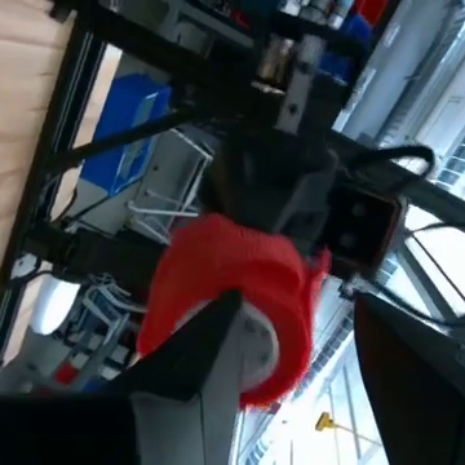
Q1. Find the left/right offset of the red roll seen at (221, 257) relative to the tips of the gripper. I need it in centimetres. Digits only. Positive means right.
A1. -2.2

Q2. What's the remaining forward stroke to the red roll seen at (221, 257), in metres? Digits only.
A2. 0.015

